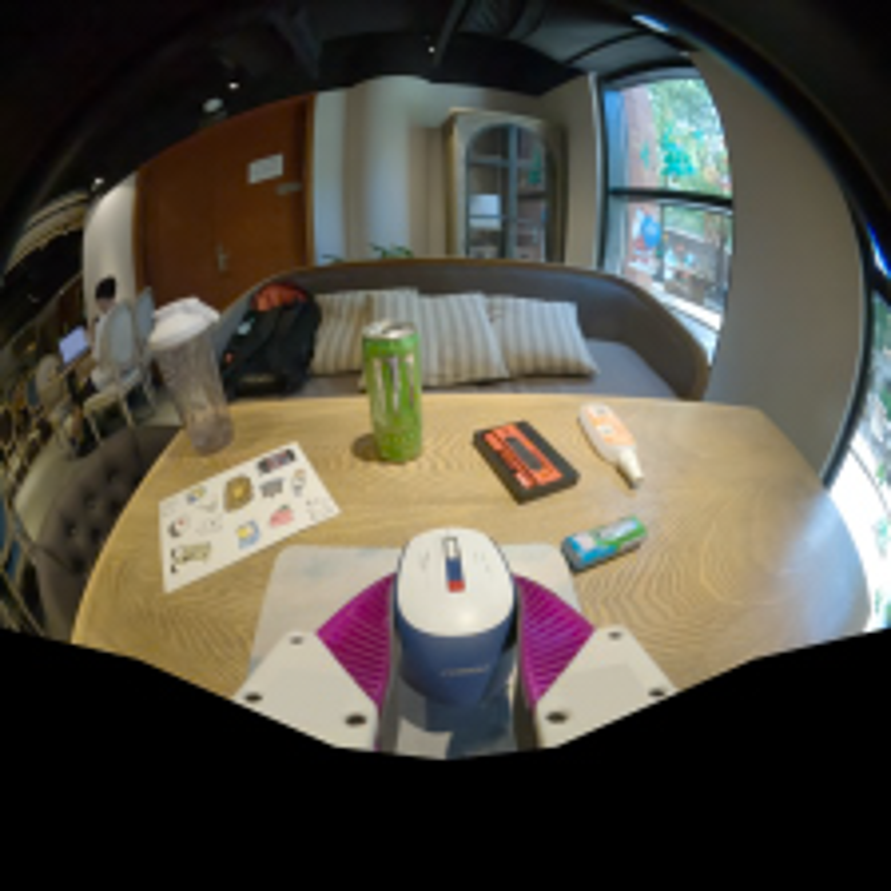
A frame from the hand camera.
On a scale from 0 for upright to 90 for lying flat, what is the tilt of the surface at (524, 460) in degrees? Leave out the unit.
88

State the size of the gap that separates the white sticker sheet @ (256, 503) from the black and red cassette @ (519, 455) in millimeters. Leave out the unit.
175

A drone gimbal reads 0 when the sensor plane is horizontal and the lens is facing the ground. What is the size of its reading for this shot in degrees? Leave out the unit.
53

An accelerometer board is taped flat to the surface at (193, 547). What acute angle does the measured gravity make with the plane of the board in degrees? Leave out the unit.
90

